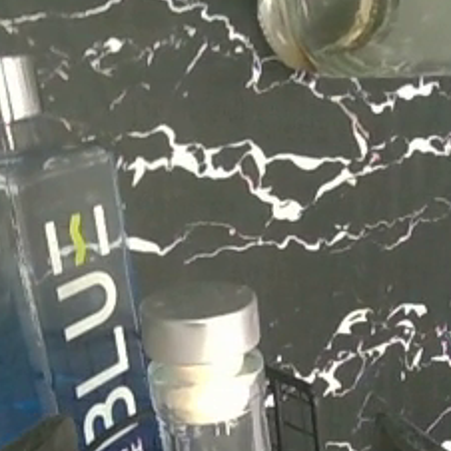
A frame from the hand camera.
Tell me how far into the scene the blue bottle sits, measured from the camera. [cm] Answer: 26.7
Do you know how wide the silver cap @ x=204, y=322 is in cm? Answer: 3.2
From the blue bottle @ x=18, y=236, how far is the silver cap @ x=204, y=322 in cm? Answer: 9.3
